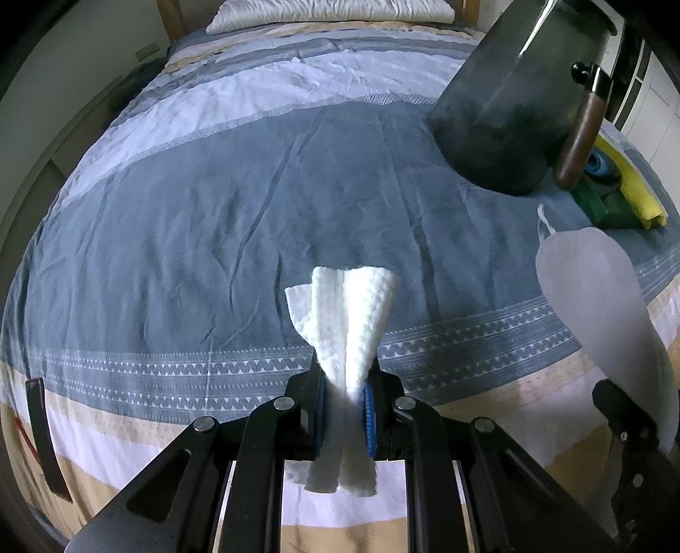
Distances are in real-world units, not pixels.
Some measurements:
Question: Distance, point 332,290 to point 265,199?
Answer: Roughly 6in in a straight line.

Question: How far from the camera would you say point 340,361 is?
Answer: 4in.

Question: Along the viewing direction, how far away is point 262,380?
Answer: Roughly 6in from the viewpoint.

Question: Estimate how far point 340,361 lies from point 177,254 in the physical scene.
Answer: They're about 7in apart.

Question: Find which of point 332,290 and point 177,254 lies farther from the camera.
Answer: Looks like point 177,254.

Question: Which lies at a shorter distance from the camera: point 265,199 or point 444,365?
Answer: Point 444,365, it seems.

